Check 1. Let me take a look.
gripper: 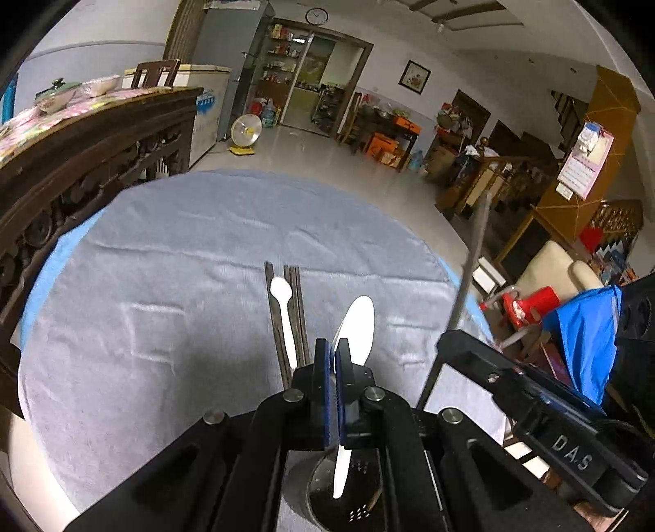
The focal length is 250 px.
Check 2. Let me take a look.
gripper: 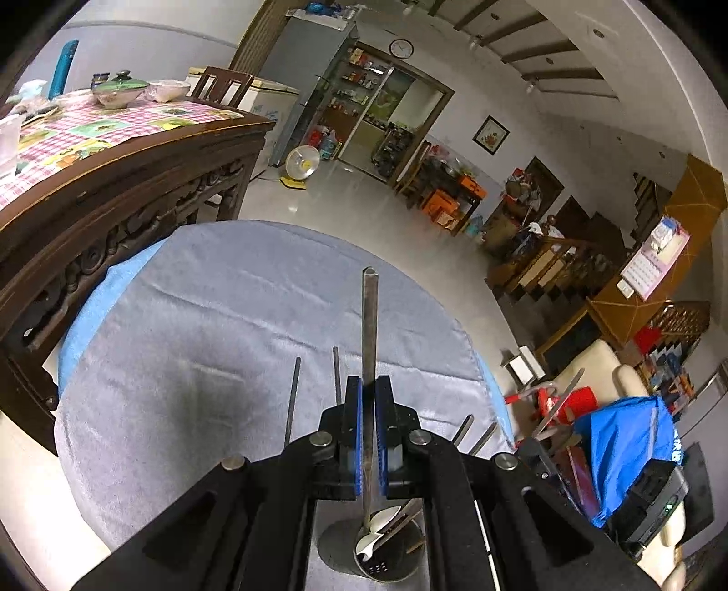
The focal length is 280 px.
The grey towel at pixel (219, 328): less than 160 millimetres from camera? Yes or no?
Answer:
no
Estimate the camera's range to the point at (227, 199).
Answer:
785 millimetres
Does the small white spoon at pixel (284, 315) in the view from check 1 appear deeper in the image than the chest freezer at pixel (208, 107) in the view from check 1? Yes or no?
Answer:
no
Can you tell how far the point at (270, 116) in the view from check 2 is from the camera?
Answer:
1630 millimetres
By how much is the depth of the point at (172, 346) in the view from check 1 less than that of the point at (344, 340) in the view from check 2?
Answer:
231 millimetres
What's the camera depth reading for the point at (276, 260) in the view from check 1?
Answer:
439 millimetres
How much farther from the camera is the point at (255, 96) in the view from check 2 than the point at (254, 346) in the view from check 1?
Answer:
831 millimetres
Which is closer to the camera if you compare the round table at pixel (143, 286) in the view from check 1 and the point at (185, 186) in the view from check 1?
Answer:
the round table at pixel (143, 286) in the view from check 1
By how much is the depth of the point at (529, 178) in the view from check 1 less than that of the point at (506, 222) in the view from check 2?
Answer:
1909 millimetres
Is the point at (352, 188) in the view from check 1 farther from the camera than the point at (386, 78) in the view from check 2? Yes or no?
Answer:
no
